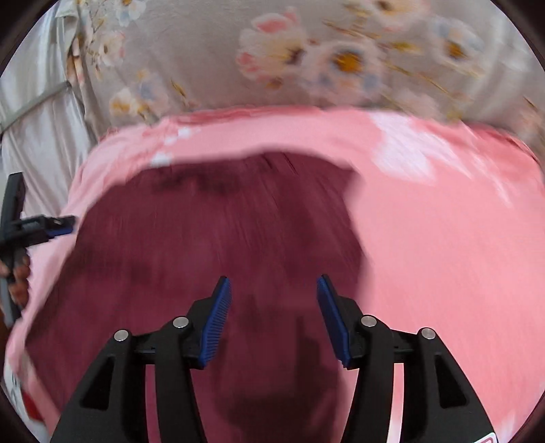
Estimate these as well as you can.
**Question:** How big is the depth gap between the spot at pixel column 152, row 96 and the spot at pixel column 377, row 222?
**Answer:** Estimated 266 mm.

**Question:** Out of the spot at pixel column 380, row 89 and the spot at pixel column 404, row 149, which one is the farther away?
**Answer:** The spot at pixel column 380, row 89.

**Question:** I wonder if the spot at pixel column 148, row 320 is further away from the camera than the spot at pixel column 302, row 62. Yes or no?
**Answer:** no

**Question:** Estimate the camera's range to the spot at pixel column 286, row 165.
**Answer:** Close to 327 mm.

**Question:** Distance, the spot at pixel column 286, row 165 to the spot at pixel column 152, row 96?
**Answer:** It's about 568 mm.

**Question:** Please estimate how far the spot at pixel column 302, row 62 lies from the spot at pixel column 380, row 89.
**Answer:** Estimated: 215 mm.

